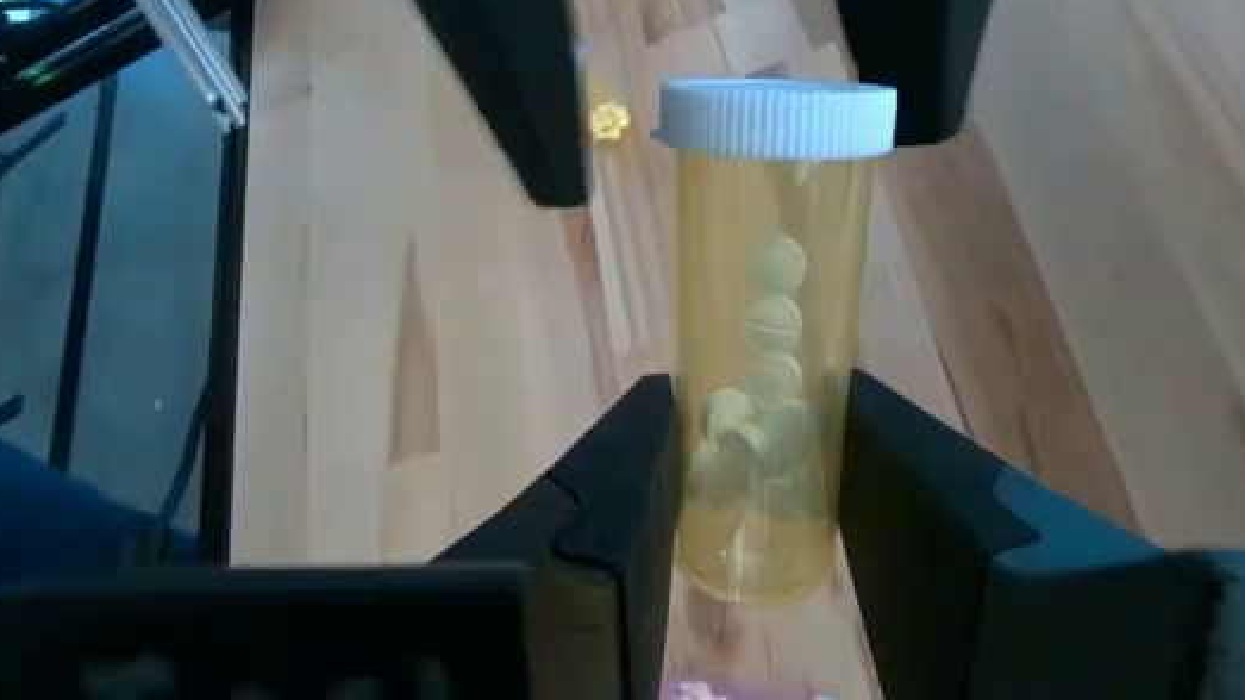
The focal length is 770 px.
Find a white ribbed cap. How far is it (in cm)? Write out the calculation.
Position in the image: (734, 117)
Edge pixels: (660, 119), (893, 119)
Span in pixels = 893 - 660 = 233 px
Actual span ≈ 2.5 cm
Depth = focal length · actual span / span in pixels = 770 · 2.5 / 233 = 8.3 cm
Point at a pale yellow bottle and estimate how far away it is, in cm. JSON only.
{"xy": [777, 141], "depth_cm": 7.8}
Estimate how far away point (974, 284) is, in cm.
29.5
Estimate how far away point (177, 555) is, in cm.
39.4
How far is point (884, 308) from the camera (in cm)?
30.4
